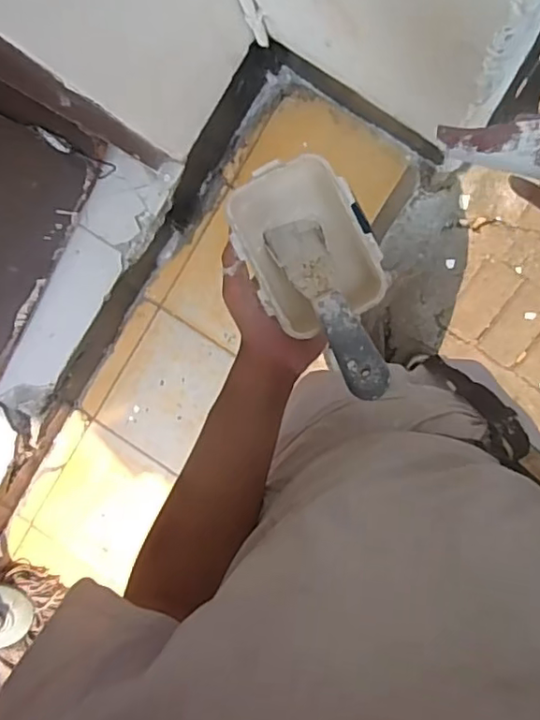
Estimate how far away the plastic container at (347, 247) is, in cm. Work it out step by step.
Edges: (281, 161), (358, 315)
Actual span parallel to the image plane ≈ 14.6 cm
Span in the image = sqrt((358 - 281)^2 + (315 - 161)^2) = 172 px
Focal length ≈ 580 px
Distance = focal length * actual span / span in the image = 580 * 14.6 / 172 = 49.2 cm
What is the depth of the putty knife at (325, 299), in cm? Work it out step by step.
Edges: (285, 224), (374, 400)
Actual span parallel to the image plane ≈ 16.2 cm
Span in the image = sqrt((374 - 285)^2 + (400 - 224)^2) = 197 px
Distance = focal length * actual span / span in the image = 580 * 16.2 / 197 = 47.7 cm
